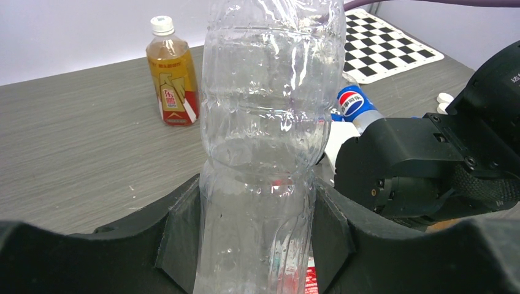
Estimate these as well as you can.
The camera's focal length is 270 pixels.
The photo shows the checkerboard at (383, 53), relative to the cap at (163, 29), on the right.
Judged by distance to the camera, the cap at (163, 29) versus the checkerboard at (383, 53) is closer.
